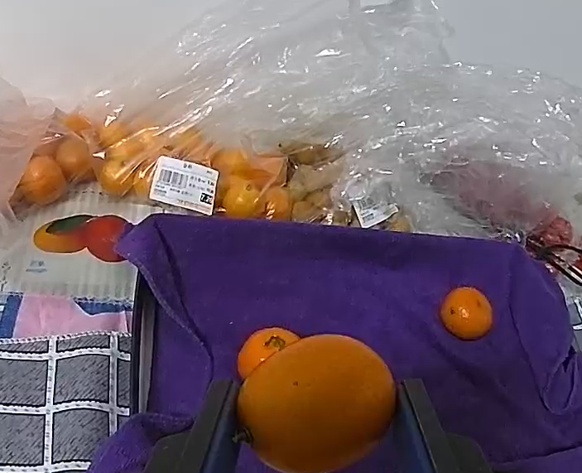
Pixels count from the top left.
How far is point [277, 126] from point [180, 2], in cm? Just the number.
14.1
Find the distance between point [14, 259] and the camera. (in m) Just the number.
0.340
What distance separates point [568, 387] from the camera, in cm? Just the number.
33.6
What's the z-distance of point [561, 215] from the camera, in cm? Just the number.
49.9
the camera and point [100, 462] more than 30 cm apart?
No
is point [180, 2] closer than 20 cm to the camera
No
